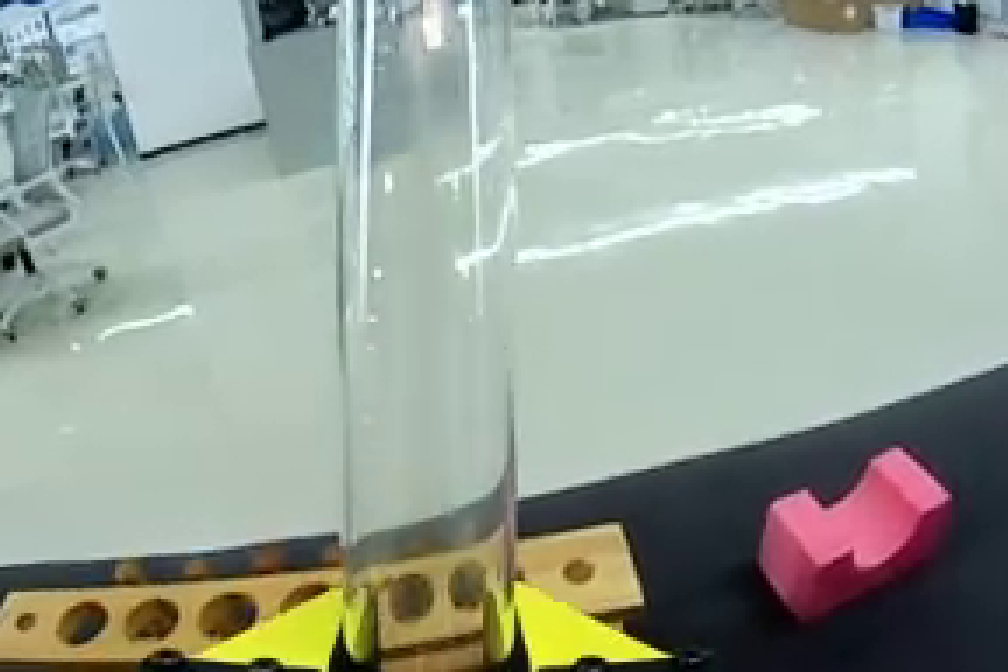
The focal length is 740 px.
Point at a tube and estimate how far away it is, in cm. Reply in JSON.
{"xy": [432, 491], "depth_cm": 8.9}
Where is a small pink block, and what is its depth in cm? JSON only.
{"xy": [827, 558], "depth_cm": 25.6}
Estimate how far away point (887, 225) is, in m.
2.362
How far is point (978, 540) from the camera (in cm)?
27.9
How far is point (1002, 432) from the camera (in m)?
0.334
